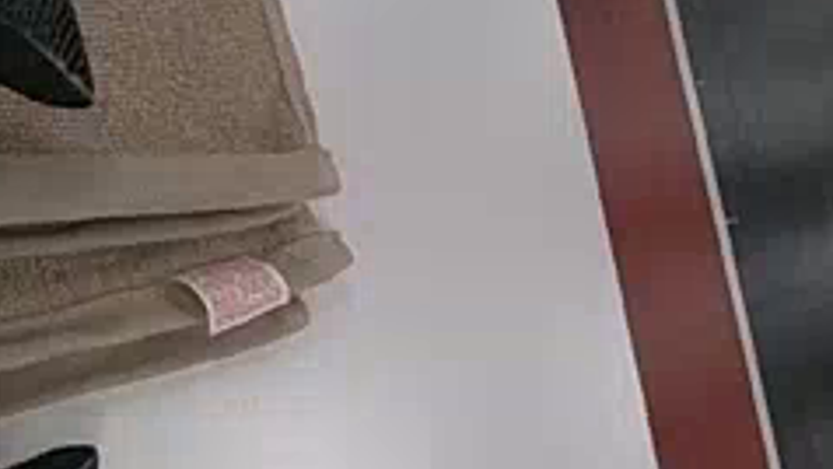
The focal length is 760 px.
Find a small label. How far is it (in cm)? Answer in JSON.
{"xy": [236, 285], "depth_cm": 23.4}
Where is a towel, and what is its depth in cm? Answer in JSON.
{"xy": [22, 323], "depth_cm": 19.6}
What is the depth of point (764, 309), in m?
2.930
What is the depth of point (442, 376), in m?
0.310
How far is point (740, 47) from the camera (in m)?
3.294
